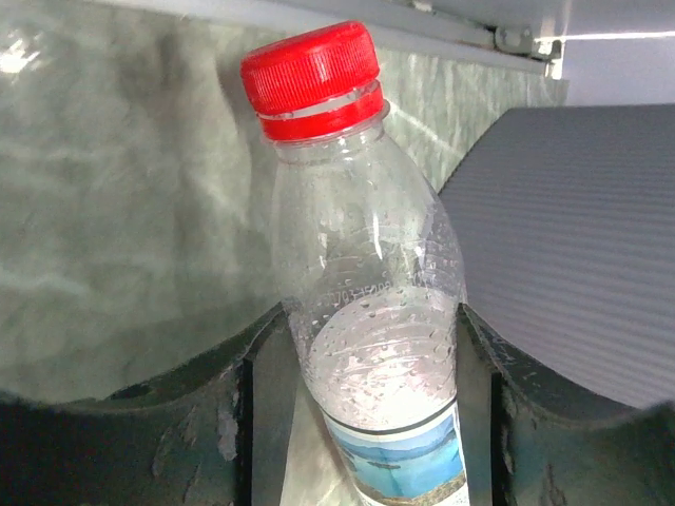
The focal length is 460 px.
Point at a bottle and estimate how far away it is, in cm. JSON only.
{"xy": [364, 232], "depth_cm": 11.7}
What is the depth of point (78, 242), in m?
0.098
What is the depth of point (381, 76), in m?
0.181
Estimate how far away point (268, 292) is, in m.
0.151
